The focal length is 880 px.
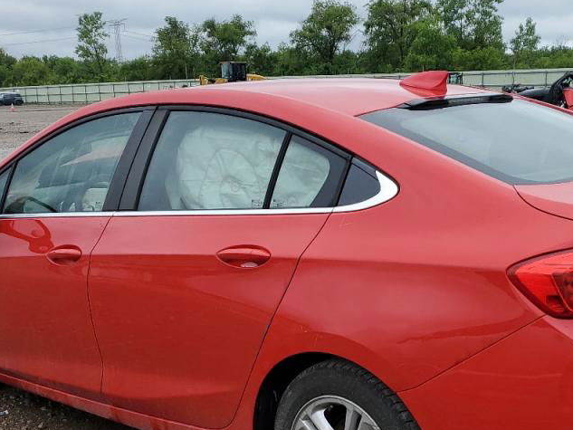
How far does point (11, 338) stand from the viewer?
13.8ft

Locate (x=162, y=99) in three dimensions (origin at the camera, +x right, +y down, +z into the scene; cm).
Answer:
(-50, -47, 372)

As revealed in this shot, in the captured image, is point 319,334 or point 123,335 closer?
point 319,334

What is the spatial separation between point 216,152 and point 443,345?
133 cm

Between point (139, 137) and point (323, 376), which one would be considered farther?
point (139, 137)

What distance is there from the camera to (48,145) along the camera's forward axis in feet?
13.8

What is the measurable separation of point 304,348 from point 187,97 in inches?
50.4

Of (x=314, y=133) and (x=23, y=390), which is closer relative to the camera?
(x=314, y=133)

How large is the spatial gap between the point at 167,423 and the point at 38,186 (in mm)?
1378

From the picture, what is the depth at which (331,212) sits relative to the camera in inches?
113

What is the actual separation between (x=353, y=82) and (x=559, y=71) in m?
47.1

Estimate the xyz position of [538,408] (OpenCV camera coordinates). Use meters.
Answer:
(0.69, 0.53, 2.32)

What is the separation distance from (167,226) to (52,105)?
7136 centimetres

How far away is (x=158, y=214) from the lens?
345 cm

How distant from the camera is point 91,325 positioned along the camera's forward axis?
144 inches

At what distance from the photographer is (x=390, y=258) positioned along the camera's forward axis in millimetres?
2624

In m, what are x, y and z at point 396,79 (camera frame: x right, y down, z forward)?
(0.50, -0.61, 3.99)

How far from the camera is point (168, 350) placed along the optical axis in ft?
10.9

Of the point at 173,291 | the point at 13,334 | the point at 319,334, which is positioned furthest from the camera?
the point at 13,334

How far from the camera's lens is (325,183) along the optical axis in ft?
9.72

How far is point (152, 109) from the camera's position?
3.71 metres

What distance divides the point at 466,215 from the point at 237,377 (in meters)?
1.05

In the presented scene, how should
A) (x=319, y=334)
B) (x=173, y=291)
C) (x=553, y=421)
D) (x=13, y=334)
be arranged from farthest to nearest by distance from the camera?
(x=13, y=334)
(x=173, y=291)
(x=319, y=334)
(x=553, y=421)
